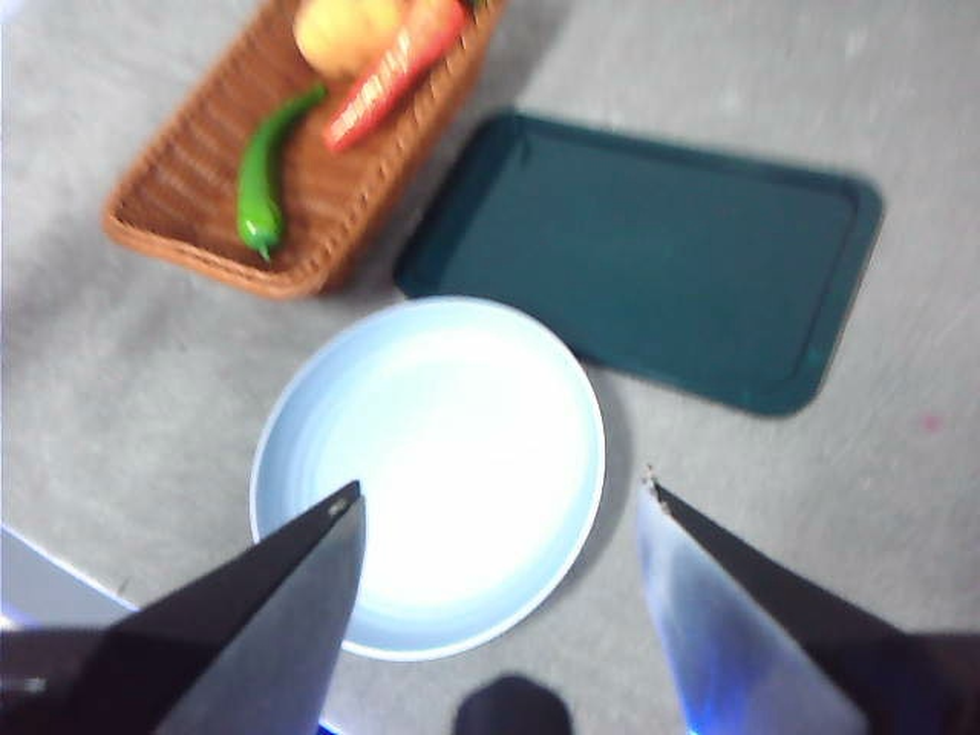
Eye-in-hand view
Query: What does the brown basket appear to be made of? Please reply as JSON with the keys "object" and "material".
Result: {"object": "brown basket", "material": "wicker or woven plastic"}
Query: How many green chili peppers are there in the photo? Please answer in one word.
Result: One
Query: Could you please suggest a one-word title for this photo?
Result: Tabletop
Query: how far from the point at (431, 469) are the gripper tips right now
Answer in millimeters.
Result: Estimated at 271mm.
